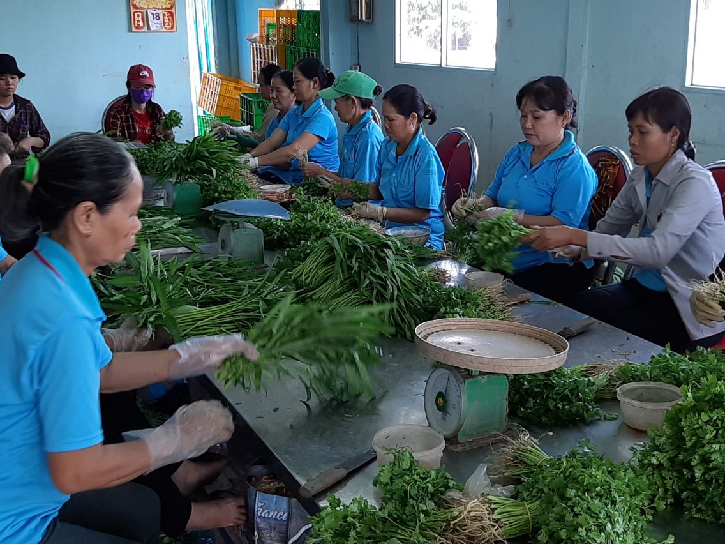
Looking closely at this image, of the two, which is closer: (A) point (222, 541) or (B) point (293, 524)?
(B) point (293, 524)

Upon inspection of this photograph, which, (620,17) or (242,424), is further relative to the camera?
(620,17)

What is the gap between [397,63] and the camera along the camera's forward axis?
9124 mm

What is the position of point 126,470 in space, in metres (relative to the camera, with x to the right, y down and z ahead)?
(-0.52, 0.44, 1.63)

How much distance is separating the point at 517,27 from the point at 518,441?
19.8ft

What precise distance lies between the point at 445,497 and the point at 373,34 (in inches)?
348

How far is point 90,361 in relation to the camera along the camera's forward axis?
1.57 meters

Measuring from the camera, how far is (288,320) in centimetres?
202

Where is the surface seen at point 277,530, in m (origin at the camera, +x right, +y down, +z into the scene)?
(-0.26, 0.79, 2.26)

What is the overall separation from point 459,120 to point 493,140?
0.66 metres

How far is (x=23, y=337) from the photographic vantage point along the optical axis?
153cm

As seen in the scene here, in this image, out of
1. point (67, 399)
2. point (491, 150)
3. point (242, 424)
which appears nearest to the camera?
point (67, 399)

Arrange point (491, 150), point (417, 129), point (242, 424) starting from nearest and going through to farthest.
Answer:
1. point (242, 424)
2. point (417, 129)
3. point (491, 150)

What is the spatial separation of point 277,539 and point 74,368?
3.37ft

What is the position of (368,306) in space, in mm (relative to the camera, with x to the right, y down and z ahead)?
(20, 111, 2344)

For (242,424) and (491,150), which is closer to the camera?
(242,424)

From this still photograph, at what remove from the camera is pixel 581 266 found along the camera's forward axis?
3.72m

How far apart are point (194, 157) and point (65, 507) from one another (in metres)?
2.80

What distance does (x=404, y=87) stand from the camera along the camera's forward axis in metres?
4.28

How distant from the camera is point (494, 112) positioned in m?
7.49

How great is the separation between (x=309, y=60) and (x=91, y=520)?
4442 millimetres

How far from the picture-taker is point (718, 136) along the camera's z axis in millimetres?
5148

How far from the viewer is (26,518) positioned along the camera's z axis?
1705 mm
